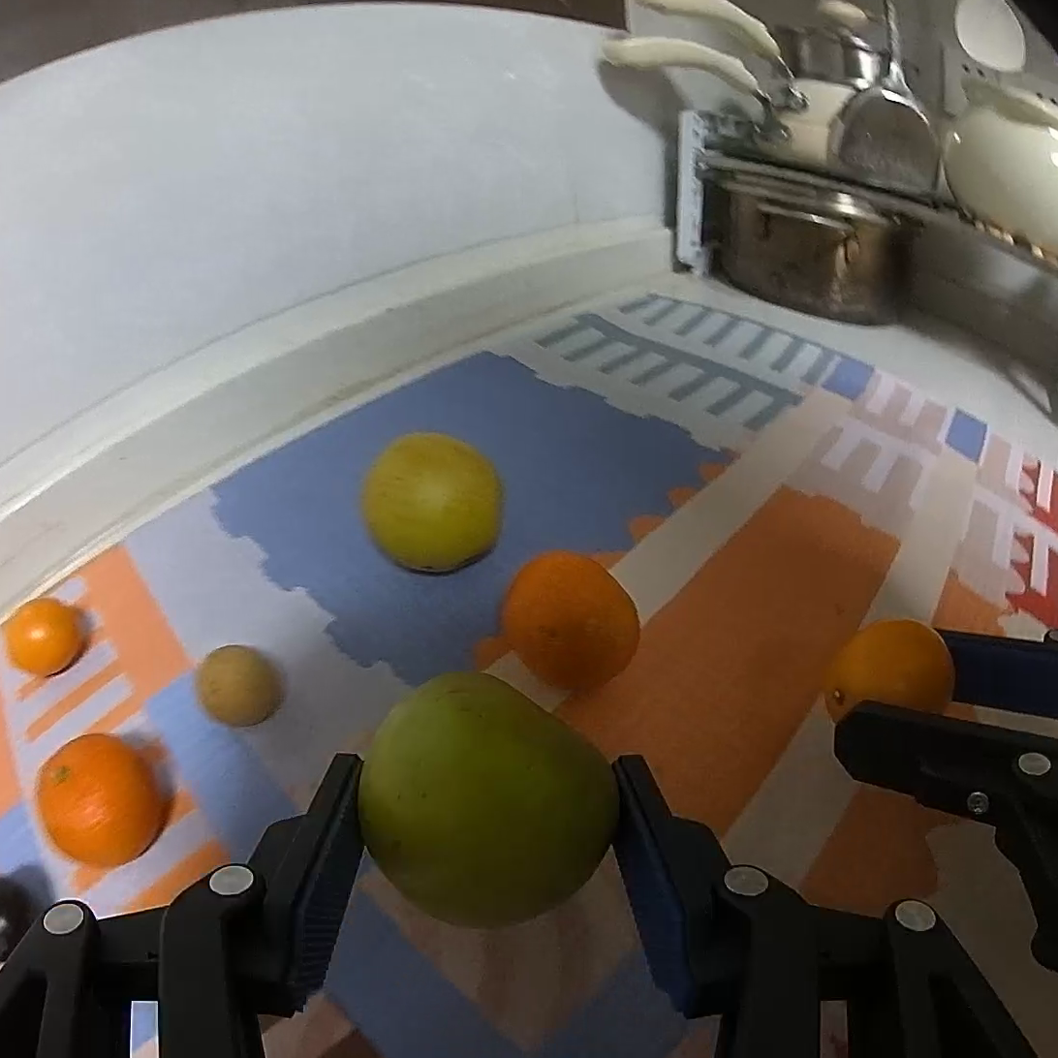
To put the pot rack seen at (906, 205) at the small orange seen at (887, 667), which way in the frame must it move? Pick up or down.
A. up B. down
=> B.
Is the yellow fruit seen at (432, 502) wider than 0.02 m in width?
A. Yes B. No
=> A.
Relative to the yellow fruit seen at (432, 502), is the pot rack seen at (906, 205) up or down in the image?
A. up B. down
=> A.
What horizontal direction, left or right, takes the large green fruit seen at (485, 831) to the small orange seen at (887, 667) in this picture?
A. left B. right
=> B.
